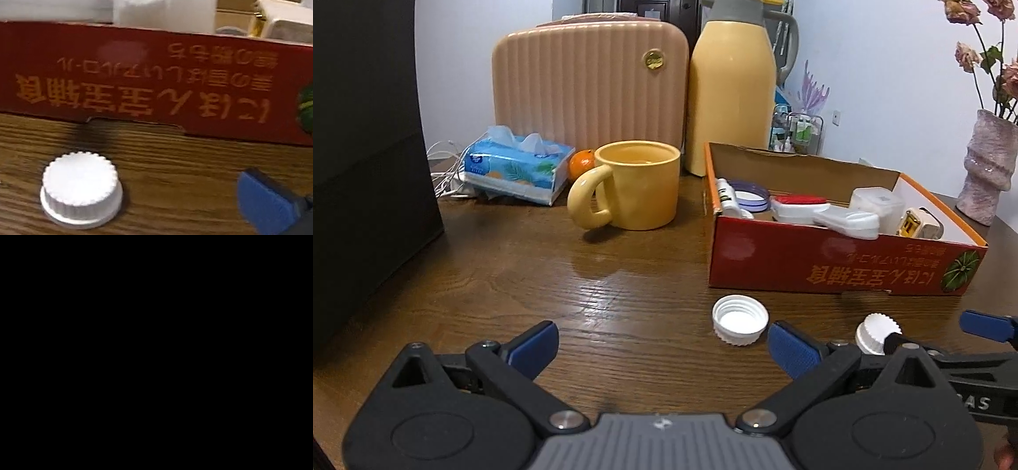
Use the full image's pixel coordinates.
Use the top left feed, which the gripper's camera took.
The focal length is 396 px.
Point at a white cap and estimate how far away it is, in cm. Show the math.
Pixel: (81, 190)
Endpoints: (41, 183), (123, 196)
Apparent size = sqrt((123 - 41)**2 + (196 - 183)**2) = 83 px
Actual size ~ 4.1 cm
Depth = focal length * actual size / apparent size = 396 * 4.1 / 83 = 19.6 cm
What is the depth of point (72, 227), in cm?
17.8
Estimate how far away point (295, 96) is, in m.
0.208
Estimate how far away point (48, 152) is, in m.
0.227
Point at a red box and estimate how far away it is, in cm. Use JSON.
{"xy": [171, 89], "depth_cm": 22.1}
